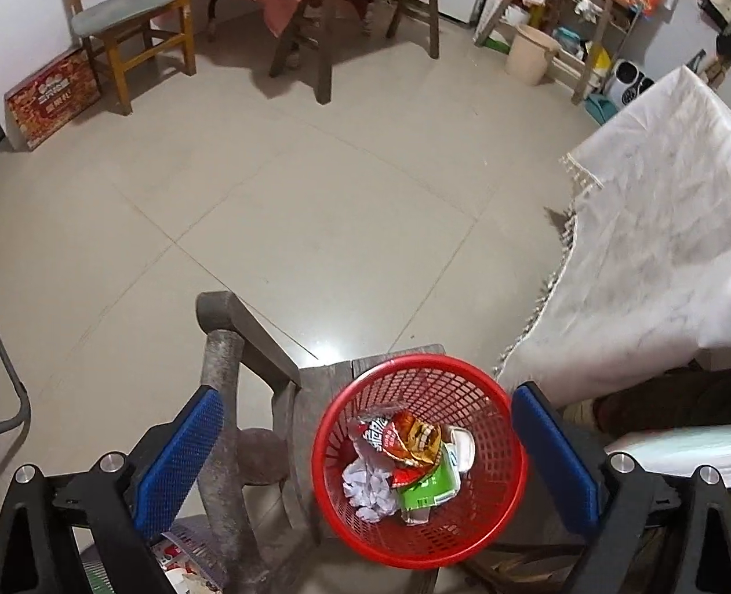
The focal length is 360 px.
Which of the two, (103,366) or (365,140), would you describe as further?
(365,140)

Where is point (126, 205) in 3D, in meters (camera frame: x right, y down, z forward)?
(-0.707, -0.264, 0.860)

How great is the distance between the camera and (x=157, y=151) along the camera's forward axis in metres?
0.969

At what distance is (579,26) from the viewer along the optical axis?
1.311 meters

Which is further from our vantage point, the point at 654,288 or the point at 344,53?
the point at 344,53

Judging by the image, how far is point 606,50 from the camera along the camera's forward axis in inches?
54.82

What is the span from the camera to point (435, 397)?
0.408 m

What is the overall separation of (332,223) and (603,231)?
0.654 metres

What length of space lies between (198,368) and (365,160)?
0.765 metres

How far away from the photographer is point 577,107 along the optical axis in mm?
1561

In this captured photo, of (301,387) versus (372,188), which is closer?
(301,387)

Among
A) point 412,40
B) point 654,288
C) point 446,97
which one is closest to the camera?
point 654,288

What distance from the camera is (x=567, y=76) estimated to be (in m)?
1.577

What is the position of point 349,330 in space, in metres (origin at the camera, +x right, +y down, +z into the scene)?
(-0.037, 0.076, 0.805)

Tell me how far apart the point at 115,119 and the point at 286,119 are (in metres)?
0.730

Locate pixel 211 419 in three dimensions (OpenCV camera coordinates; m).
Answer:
(-0.048, 0.038, 0.099)

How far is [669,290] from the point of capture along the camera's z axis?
227 millimetres

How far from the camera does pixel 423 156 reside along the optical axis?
110.7cm

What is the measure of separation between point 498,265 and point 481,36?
5.543 feet

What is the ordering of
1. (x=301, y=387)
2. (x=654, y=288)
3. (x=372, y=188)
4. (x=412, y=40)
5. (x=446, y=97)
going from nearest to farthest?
1. (x=654, y=288)
2. (x=301, y=387)
3. (x=372, y=188)
4. (x=446, y=97)
5. (x=412, y=40)

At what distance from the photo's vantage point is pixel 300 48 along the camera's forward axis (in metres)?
1.299

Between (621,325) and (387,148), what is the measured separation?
0.994 meters

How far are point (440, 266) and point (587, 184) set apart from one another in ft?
1.588
